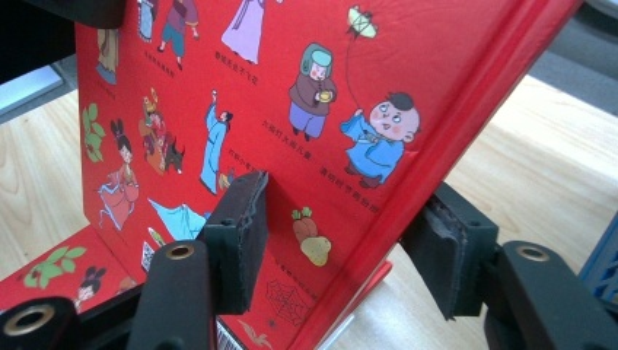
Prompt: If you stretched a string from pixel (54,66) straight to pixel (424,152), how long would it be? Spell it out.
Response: one thousand seven hundred twenty-five millimetres

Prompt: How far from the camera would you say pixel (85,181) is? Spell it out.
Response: two hundred seven millimetres

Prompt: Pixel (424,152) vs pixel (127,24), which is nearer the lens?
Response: pixel (424,152)

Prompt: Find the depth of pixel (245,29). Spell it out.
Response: eighty-three millimetres

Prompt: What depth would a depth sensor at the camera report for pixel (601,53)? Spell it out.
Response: one thousand two hundred ninety millimetres

